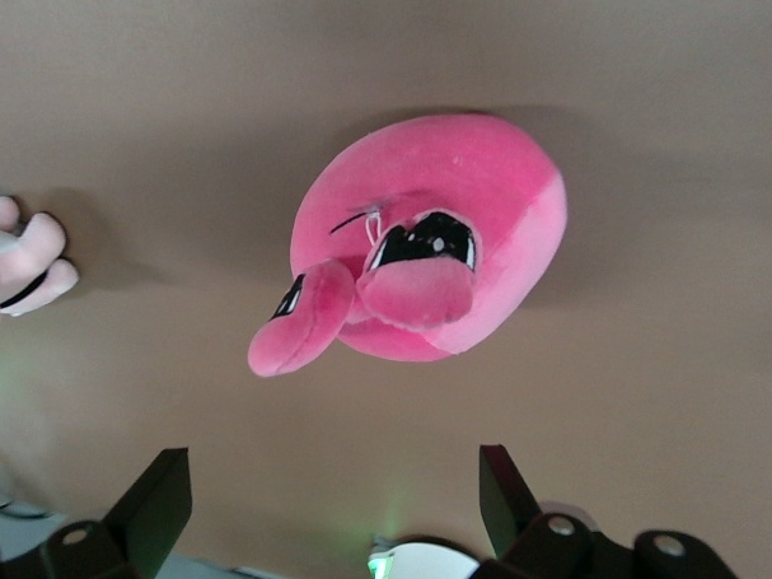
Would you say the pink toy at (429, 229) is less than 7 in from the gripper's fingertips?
Yes
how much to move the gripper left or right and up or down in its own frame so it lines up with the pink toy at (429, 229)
1.5 in right / 2.9 in up
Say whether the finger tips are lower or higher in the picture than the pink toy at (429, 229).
Lower
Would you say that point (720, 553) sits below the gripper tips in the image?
Yes
